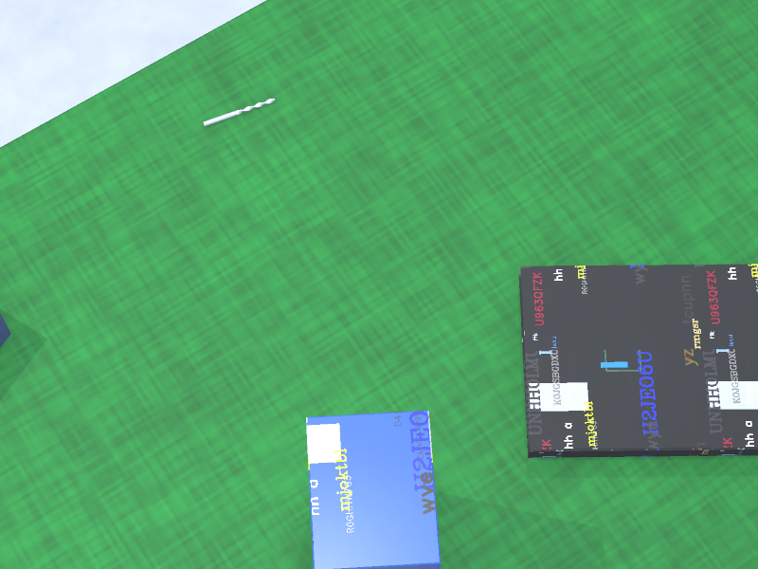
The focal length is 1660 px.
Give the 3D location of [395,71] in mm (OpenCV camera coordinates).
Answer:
(12, -152, 1186)

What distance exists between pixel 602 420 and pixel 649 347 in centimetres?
6.1

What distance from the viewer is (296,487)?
1.066 metres

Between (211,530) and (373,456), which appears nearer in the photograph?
(373,456)

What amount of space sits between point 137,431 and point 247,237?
0.506ft

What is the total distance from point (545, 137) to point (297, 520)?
12.76 inches

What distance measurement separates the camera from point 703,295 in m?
1.105

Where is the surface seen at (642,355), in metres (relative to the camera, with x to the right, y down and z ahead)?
(0.173, 0.046, 1.088)

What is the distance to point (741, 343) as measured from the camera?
3.582 ft

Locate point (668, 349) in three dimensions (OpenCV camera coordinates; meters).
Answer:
(0.191, 0.043, 1.090)

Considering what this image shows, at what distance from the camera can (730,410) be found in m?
1.074

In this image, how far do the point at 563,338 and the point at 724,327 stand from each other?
107mm

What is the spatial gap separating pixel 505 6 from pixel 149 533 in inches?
18.09

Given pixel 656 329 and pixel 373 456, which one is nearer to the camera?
pixel 373 456

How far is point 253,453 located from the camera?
1075 mm

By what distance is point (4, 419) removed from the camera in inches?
42.60

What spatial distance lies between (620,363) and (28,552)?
399mm

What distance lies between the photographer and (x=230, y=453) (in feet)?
3.525

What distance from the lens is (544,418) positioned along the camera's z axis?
107.0cm

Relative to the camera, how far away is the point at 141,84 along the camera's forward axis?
3.871ft

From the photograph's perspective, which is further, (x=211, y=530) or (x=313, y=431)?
(x=211, y=530)
